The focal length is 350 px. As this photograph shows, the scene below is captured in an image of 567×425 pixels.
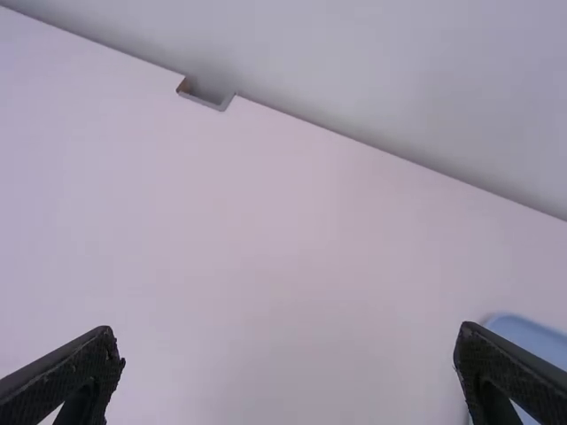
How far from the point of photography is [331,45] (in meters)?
0.346

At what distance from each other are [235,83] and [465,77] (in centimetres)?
25.8

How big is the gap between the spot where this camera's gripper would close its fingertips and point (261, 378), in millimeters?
215

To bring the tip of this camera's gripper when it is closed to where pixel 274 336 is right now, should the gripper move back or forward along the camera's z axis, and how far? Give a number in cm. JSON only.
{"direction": "forward", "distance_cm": 20.6}

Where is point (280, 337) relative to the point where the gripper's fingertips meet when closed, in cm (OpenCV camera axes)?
(-0.4, 7.0, 20.6)

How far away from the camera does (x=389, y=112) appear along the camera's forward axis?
387 mm

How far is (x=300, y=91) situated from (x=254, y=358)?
29.3 centimetres

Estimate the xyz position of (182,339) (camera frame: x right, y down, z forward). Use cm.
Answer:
(-8.5, 10.3, 29.0)

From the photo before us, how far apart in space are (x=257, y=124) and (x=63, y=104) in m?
0.215

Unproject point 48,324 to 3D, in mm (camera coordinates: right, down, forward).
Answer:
(-194, 89, 282)

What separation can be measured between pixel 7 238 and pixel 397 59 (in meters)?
0.396

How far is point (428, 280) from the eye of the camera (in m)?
0.341

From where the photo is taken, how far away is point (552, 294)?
13.80 inches

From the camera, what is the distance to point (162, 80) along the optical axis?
16.26 inches

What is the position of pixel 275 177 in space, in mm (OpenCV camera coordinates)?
(-10, -42, 372)

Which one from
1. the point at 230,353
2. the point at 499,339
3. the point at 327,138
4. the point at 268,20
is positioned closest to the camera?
the point at 499,339

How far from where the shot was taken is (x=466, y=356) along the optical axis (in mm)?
89

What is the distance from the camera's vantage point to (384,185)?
1.264 feet

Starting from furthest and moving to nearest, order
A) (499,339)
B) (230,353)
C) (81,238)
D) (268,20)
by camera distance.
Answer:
(268,20) → (81,238) → (230,353) → (499,339)

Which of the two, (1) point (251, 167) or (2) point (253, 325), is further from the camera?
(1) point (251, 167)

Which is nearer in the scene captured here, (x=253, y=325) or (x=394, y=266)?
(x=253, y=325)

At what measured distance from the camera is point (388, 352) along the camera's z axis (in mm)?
306

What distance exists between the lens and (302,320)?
31.0 centimetres

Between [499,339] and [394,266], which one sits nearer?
[499,339]

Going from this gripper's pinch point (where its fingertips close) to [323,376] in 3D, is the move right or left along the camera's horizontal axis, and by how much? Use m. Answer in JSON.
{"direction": "right", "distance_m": 0.032}

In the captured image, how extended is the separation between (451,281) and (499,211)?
0.113 metres

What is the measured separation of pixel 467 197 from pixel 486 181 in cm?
4.6
